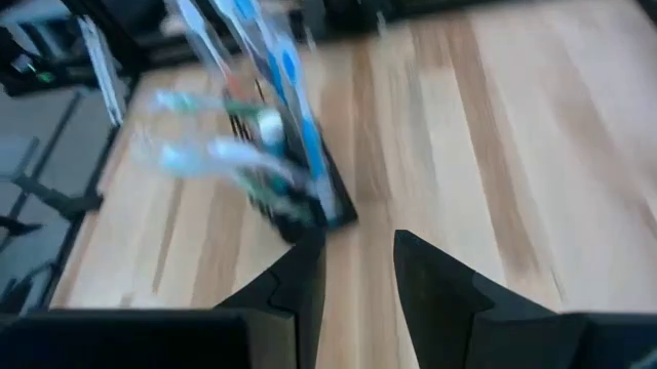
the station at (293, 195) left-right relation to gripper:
Left
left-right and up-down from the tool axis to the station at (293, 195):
Left: 0.043 m, down: 0.058 m
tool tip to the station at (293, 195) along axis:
0.181 m
